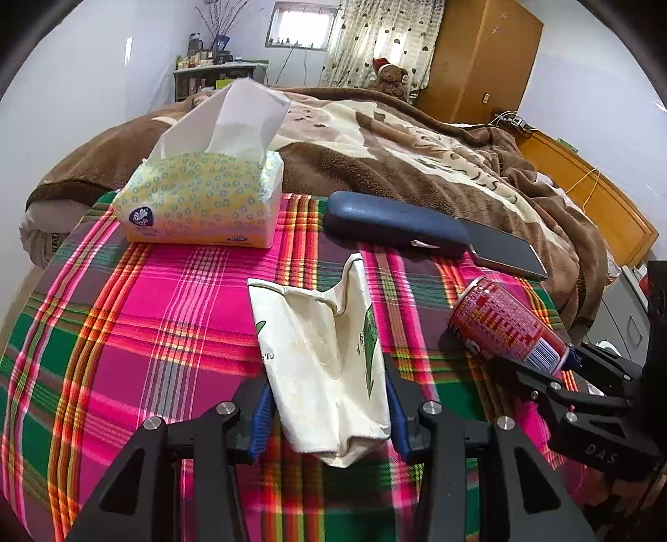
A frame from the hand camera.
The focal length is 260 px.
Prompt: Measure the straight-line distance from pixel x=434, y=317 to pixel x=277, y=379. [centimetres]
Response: 13.6 cm

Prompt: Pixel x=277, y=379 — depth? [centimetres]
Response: 9.3 cm

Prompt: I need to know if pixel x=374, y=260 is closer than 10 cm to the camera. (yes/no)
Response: no

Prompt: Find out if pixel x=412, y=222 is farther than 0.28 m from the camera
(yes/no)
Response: no

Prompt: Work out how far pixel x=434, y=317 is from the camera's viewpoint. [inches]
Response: 7.3 in

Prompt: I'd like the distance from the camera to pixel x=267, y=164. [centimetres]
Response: 18.9 cm

